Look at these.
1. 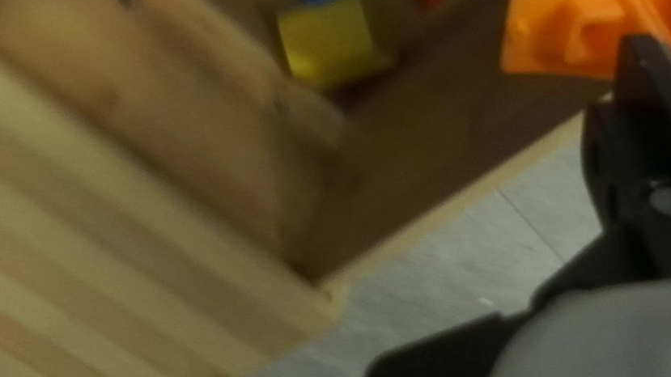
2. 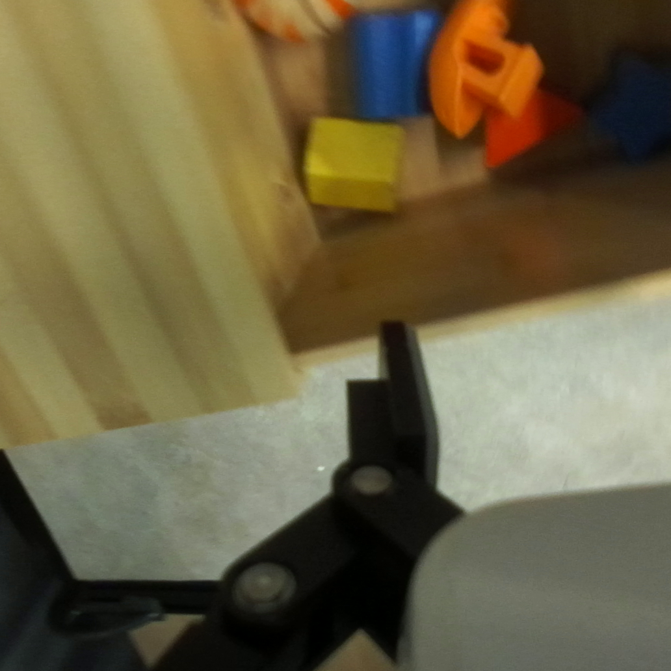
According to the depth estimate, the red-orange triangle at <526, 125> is 29.7 centimeters from the camera.
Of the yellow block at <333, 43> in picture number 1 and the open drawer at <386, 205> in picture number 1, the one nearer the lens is the open drawer.
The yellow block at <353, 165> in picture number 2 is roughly 4.2 centimeters across.
